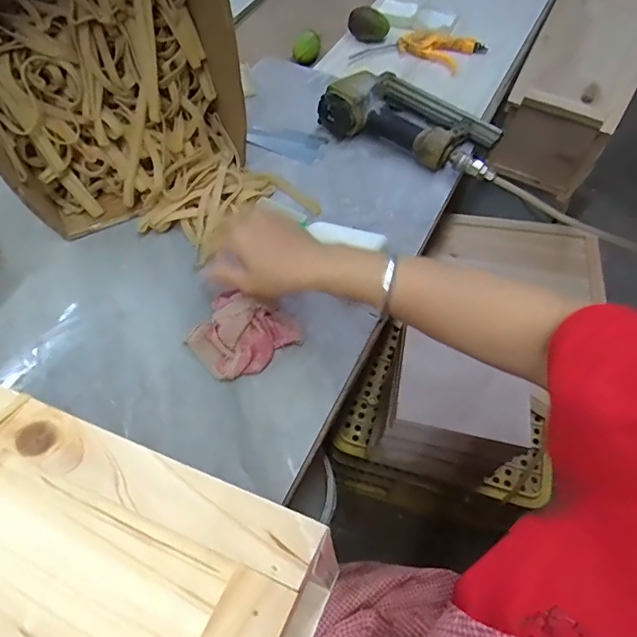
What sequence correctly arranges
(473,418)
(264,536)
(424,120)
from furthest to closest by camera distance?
(424,120)
(473,418)
(264,536)

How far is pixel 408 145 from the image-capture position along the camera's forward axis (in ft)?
2.218

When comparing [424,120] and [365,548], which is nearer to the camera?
[424,120]

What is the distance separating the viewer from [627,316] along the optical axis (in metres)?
0.315

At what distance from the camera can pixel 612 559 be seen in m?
0.217

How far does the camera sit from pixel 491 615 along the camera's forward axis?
0.812 feet

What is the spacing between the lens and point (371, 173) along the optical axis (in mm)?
668

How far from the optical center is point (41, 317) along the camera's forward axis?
539mm

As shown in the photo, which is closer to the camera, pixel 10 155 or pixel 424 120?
pixel 10 155

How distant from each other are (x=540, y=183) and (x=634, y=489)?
0.998 m

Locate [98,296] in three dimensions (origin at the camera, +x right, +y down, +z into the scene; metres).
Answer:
(-0.262, -0.026, 0.555)

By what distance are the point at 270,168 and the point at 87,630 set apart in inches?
23.57

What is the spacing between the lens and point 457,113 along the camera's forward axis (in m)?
0.691

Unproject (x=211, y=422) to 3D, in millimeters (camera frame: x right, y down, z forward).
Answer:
(-110, 107, 477)

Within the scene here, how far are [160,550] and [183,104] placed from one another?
21.89 inches

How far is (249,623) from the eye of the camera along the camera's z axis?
17.9 centimetres

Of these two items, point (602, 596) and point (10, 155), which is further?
point (10, 155)

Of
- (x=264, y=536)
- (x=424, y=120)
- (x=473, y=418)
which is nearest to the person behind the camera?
(x=264, y=536)

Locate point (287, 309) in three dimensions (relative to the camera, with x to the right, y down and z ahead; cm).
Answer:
(-3.5, -1.0, 52.9)

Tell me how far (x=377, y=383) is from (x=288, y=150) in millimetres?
470

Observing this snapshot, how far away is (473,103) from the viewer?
0.783m

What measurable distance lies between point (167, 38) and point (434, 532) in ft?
3.373

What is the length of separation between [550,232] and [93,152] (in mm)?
914
